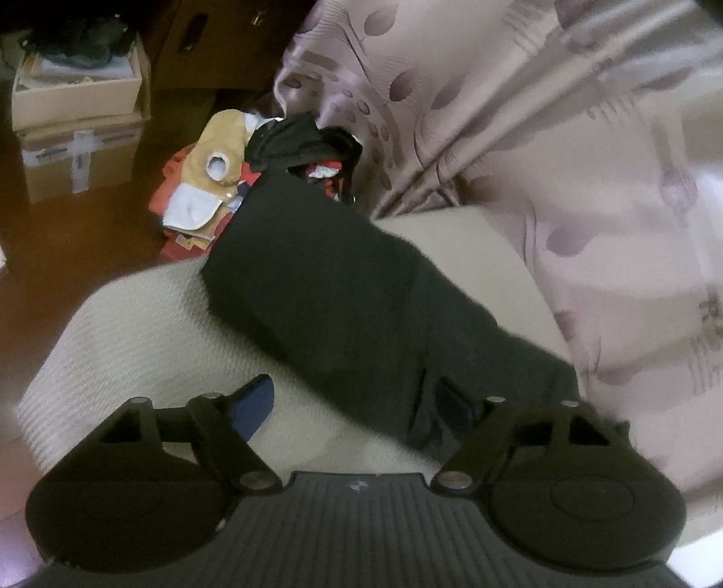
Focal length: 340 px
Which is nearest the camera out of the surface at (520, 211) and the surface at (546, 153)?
The surface at (546, 153).
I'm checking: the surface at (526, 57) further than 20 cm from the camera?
Yes.
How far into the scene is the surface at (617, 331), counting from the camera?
47.7 cm.
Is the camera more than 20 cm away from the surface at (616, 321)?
Yes.
